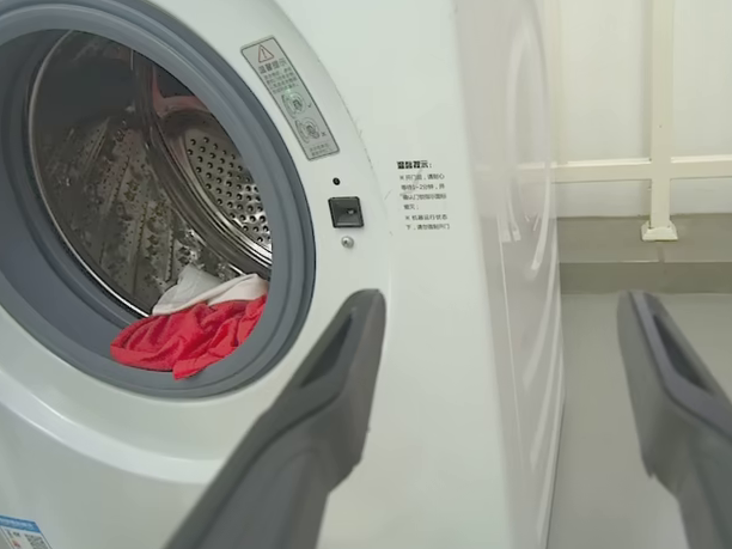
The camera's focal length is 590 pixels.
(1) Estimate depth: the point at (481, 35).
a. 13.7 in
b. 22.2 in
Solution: a.
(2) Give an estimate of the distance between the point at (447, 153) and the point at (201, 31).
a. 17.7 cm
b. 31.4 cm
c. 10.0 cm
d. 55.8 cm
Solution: a.
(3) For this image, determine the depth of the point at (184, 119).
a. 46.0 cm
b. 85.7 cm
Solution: b.
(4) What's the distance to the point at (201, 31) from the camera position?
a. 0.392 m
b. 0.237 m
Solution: a.
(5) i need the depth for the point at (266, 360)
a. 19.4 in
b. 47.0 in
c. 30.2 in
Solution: a.
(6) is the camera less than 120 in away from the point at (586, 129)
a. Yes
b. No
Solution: a.
